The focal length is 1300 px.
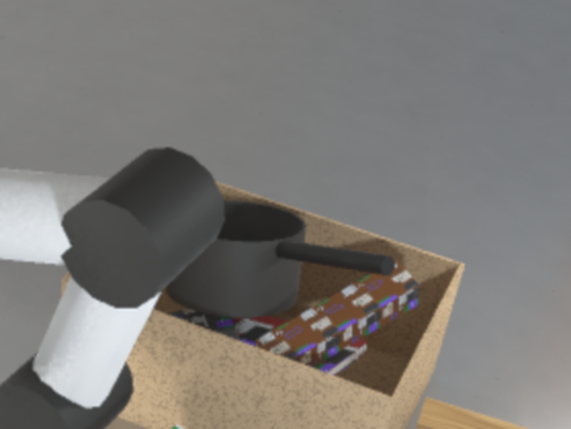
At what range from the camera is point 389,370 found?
1689 mm

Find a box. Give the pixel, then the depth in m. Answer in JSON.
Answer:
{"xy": [342, 317], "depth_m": 1.494}

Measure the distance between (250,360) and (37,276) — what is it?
1.466ft

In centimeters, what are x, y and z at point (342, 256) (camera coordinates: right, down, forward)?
(6.3, 4.7, 144.5)

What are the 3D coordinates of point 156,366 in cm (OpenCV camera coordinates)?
(-14.7, 17.4, 147.4)

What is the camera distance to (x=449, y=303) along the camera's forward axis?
1.597 metres

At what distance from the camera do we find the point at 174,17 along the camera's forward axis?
2.517 m

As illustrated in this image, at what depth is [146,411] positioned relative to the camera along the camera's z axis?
4.965 ft

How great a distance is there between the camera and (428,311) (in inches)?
65.60

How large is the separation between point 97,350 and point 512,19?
174.4 cm

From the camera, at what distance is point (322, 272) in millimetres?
1697

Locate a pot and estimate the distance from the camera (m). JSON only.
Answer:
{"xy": [260, 264], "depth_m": 1.523}

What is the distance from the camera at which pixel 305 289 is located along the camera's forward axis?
1.718 m

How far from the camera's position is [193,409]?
1485 millimetres
